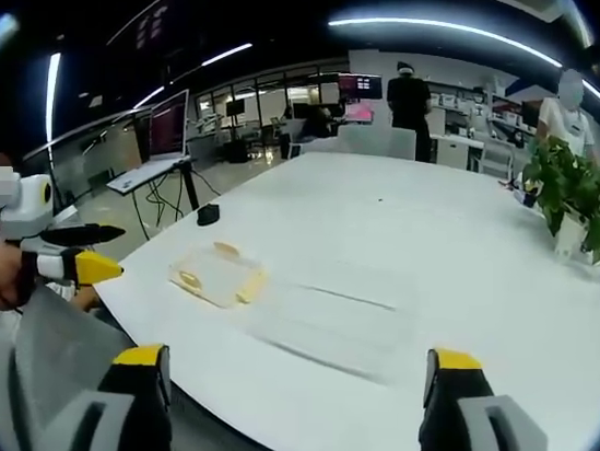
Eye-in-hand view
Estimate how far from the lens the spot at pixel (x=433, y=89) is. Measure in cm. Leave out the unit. 347.6
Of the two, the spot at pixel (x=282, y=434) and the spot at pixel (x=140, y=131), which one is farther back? spot at pixel (x=140, y=131)
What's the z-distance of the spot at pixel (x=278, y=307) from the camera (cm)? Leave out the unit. 30.7
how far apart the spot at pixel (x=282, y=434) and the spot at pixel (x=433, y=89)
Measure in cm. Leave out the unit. 522.0
